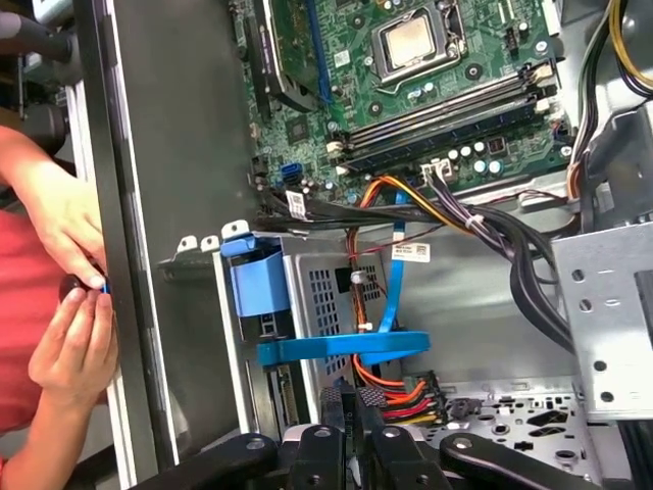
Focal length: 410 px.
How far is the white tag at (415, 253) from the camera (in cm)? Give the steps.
True size ≈ 2.5 cm
Edges: (392, 253), (430, 253)
Size in the image = 430 − 392 = 38 px
Distance = focal length × true size ÷ size in the image = 410 × 2.5 ÷ 38 = 27.0 cm
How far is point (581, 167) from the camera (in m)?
0.204
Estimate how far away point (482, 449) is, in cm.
10.6
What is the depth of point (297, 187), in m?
0.347
